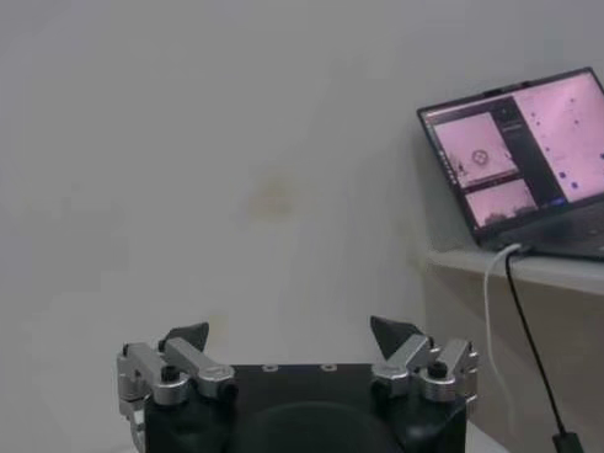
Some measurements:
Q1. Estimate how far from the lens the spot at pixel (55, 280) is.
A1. around 60.3 cm

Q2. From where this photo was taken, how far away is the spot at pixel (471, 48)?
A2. around 79.9 cm

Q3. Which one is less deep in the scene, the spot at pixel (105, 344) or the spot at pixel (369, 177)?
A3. the spot at pixel (105, 344)

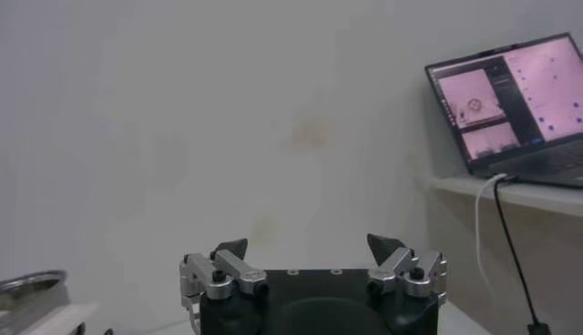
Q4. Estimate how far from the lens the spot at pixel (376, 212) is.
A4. around 69.7 cm

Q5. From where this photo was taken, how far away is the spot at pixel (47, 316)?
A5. around 30.7 cm

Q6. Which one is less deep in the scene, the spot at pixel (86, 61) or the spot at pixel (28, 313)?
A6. the spot at pixel (28, 313)

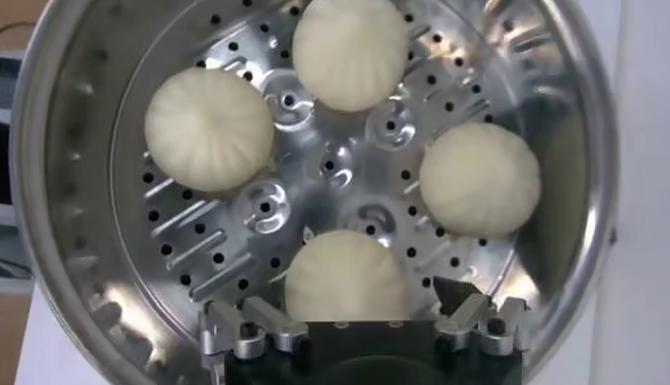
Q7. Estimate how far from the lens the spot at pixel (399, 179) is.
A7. around 24.5 cm

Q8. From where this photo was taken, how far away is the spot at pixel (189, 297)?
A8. around 23.7 cm

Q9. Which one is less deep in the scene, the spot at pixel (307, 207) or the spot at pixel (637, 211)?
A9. the spot at pixel (307, 207)

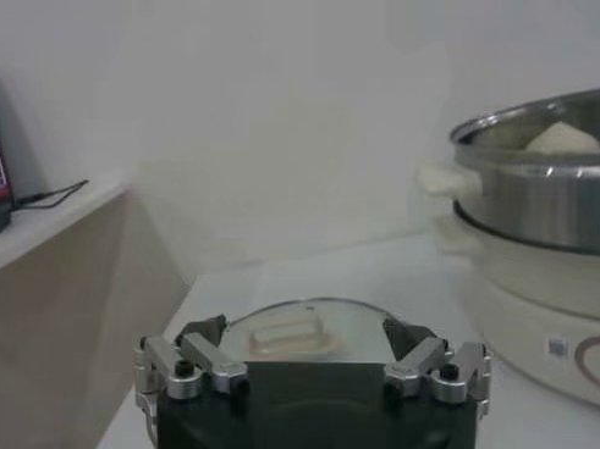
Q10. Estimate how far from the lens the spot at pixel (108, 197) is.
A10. around 65.3 cm

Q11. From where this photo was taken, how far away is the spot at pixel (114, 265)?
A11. around 77.9 cm

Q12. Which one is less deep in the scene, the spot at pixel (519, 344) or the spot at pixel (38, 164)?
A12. the spot at pixel (519, 344)

